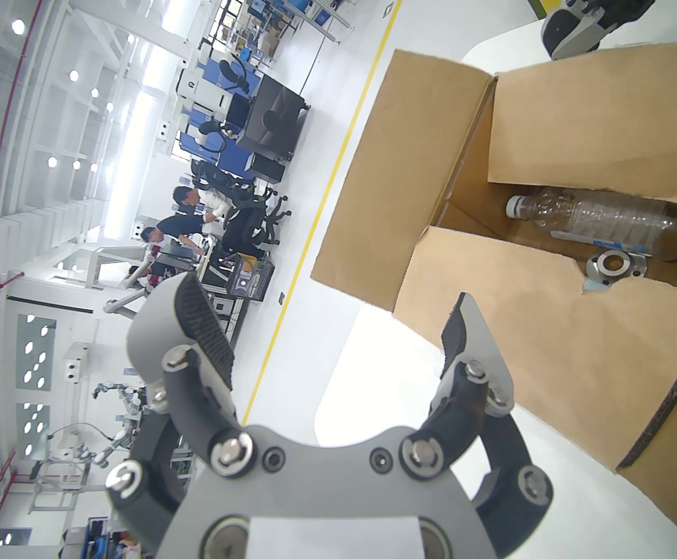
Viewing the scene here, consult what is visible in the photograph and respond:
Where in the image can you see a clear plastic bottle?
[593,215]

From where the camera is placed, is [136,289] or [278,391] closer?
[278,391]

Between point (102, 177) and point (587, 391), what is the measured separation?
8.25m

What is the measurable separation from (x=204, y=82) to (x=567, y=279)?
4060 mm

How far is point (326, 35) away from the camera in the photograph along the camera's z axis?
287.6cm

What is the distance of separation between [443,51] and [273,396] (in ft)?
9.32

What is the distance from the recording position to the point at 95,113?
5227 millimetres

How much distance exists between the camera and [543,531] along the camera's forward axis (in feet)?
0.84

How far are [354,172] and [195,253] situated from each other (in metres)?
3.57

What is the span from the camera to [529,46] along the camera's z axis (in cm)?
39.9

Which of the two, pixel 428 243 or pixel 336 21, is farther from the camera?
pixel 336 21

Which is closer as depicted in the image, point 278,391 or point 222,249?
point 278,391

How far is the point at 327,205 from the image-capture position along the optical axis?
2222mm

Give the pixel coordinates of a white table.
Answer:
[369, 402]

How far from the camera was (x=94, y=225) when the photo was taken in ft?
19.05

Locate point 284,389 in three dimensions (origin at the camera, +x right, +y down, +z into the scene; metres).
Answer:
(-0.386, 0.908, 2.129)

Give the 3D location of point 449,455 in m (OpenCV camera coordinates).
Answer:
(0.030, 0.043, 0.061)

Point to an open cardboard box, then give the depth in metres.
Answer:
(508, 338), 0.204 metres

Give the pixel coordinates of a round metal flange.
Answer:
(615, 265)

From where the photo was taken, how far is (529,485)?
0.06 meters

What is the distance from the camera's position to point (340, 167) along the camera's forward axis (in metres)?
2.19
